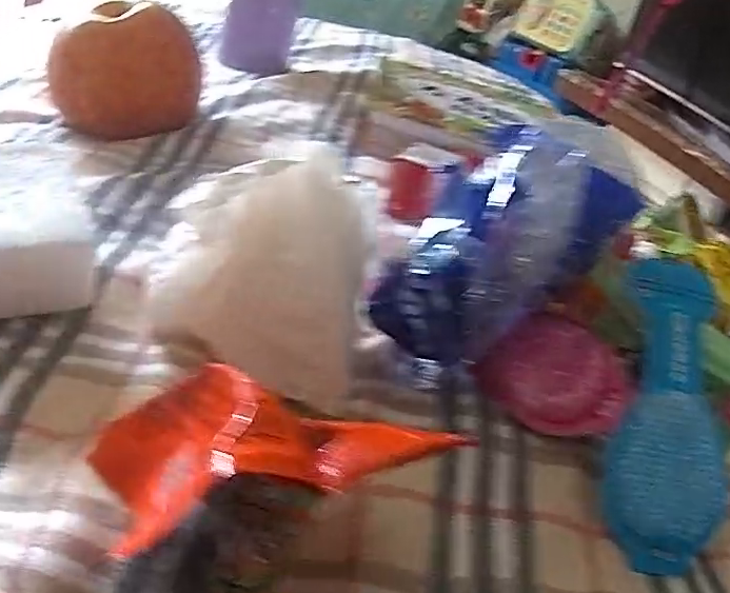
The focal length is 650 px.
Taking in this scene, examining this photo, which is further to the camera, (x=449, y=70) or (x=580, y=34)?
(x=580, y=34)

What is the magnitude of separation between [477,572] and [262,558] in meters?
0.069

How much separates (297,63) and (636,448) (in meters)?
0.459

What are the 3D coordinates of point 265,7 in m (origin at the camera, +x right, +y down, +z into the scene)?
(-0.072, -0.241, 0.494)

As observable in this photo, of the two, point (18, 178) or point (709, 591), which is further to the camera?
point (18, 178)

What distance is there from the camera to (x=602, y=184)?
209mm

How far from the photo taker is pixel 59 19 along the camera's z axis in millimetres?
570

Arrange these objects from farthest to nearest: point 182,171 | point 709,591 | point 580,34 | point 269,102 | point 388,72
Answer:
point 580,34 > point 388,72 > point 269,102 > point 182,171 > point 709,591

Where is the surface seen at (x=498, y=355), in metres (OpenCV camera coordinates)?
(0.046, 0.019, 0.221)

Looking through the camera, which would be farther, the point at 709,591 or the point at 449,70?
the point at 449,70

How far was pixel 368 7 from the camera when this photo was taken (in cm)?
168.4

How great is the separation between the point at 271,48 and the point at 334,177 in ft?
1.226

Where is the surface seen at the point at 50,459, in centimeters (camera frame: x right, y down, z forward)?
(-8.3, 4.0, 15.4)

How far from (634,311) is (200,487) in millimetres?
167

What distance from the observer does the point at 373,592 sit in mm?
150

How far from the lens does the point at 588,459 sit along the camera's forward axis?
21.1 centimetres

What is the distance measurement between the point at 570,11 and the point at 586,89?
11.56 inches

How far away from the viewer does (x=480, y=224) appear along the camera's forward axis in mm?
203

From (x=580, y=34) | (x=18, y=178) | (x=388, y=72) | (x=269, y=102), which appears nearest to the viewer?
(x=18, y=178)

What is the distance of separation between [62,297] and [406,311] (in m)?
0.112

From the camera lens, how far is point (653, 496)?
7.26 inches

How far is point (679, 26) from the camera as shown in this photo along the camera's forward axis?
1381 mm

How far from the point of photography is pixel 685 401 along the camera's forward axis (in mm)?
195
